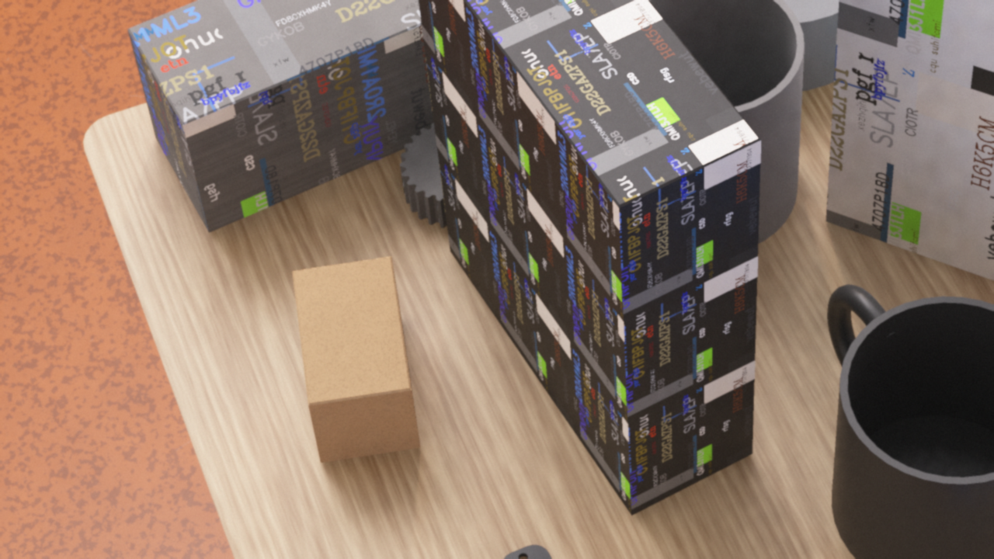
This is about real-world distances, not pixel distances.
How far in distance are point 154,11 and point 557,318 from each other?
3.995 ft

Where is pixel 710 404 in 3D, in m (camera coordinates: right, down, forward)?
(0.085, 0.050, 1.084)

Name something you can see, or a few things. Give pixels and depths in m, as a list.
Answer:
- box [355, 359]: 1.119 m

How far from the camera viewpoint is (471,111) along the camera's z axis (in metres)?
1.07

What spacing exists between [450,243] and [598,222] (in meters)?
0.23

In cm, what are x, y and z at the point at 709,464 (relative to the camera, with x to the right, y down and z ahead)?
(8.8, 7.6, 112.0)

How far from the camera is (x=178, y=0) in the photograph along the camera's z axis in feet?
7.38

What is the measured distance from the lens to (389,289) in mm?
1139

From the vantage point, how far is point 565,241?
3.377ft

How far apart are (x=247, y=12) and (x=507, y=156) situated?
194 mm

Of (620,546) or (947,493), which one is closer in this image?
(947,493)

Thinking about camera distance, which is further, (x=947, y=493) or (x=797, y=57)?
(x=797, y=57)

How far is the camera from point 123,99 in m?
2.19

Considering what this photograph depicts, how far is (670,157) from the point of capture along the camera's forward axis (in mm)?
961

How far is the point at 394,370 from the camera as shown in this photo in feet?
3.66

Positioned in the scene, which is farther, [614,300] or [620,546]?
[620,546]

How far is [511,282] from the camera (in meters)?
1.13

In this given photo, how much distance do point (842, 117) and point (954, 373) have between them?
0.389 ft
